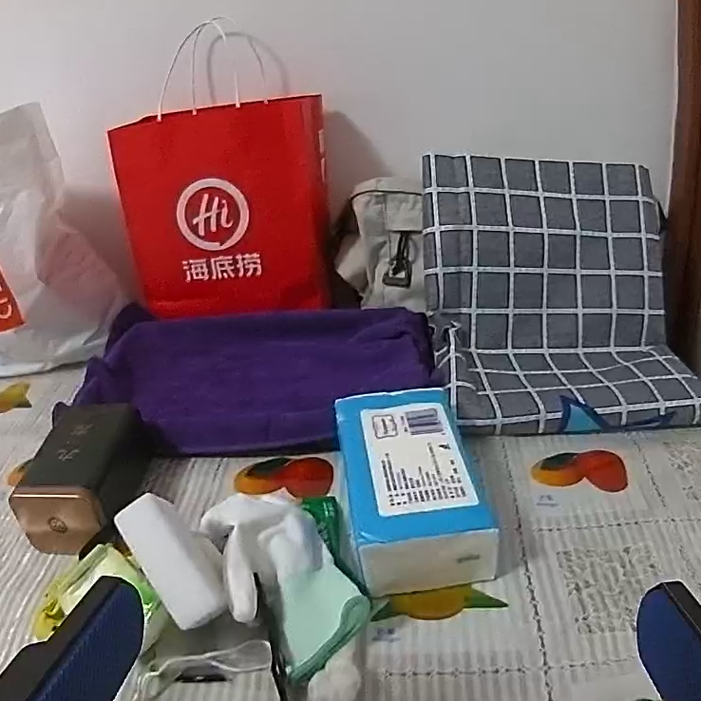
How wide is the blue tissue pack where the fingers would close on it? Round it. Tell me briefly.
3 inches or so.
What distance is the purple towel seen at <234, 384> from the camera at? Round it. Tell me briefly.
Somewhere near 23 inches.
